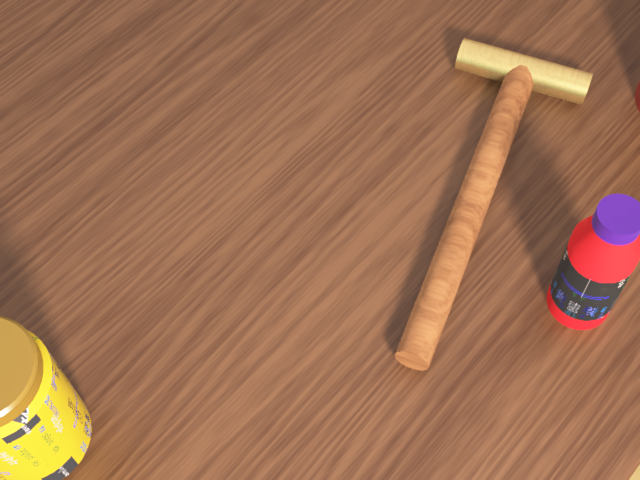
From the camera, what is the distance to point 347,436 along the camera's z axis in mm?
599

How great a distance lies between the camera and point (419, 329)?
2.006 feet

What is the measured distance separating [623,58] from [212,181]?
0.370m

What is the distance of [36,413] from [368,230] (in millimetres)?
287

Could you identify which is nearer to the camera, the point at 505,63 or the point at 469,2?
the point at 505,63

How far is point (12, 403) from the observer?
1.602ft

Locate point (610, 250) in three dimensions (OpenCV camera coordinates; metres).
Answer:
(0.182, 0.007, 0.556)

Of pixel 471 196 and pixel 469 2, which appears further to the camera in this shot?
pixel 469 2

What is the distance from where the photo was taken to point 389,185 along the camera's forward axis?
2.314ft

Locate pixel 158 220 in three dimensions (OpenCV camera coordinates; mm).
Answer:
(-126, -15, 692)

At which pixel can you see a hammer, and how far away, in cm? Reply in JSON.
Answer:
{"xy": [480, 182], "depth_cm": 67.4}

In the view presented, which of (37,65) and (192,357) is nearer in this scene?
(192,357)

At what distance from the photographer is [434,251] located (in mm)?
673

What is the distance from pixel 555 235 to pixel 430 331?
0.140 metres

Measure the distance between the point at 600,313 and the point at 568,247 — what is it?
0.062m

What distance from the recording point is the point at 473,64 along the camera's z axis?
745mm

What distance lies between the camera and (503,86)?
0.729 metres

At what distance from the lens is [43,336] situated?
0.643m
